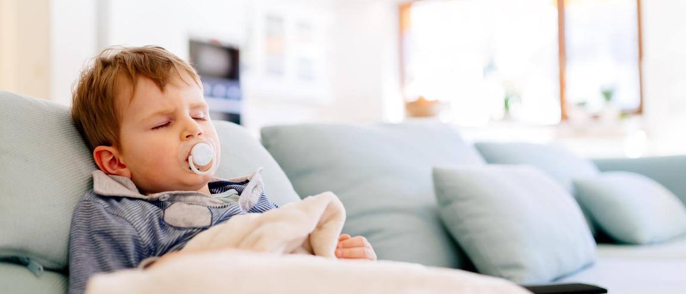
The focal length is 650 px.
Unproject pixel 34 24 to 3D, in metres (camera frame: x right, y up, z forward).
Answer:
(-1.47, 0.59, 3.16)

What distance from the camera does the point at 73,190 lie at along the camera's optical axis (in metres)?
1.02

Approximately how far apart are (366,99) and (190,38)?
8.90 ft

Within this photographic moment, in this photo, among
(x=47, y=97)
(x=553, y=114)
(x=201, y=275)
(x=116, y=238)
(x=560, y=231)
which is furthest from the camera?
(x=553, y=114)

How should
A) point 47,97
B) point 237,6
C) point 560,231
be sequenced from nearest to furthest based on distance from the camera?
point 560,231
point 47,97
point 237,6

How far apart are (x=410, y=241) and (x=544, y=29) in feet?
15.7

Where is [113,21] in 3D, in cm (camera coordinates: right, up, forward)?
(-123, 67, 351)

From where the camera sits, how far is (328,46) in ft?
21.9

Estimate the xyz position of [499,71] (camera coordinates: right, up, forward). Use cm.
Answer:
(146, 71, 607)

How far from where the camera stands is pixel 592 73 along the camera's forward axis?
564 cm

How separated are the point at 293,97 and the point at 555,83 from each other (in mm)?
2344

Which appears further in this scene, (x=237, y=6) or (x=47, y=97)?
(x=237, y=6)

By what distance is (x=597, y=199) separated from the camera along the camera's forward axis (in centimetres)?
225

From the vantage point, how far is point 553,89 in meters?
5.81

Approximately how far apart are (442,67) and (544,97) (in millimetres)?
1073

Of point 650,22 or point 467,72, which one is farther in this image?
point 467,72

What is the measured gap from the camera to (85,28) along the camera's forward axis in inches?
134

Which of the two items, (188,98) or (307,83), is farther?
(307,83)

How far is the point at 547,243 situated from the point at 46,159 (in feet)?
3.70

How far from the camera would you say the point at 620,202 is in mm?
2197

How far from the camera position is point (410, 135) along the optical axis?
74.4 inches

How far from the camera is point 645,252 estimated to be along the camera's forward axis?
2010 mm

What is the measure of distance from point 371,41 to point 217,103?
2.57m
